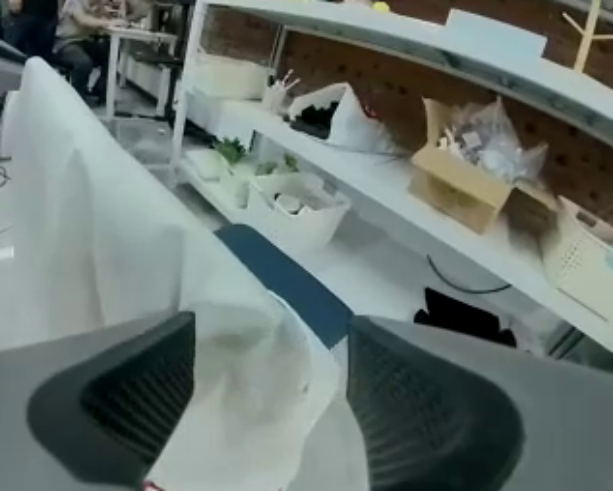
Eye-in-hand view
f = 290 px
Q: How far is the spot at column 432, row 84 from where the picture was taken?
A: 1.1 m
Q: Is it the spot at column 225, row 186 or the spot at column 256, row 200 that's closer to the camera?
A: the spot at column 256, row 200
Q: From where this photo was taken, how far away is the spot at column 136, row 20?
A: 1.7 m
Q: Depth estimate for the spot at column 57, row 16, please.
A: 1.2 m
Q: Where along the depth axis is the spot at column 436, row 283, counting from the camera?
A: 1.2 m
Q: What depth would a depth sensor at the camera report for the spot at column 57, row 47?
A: 1.4 m
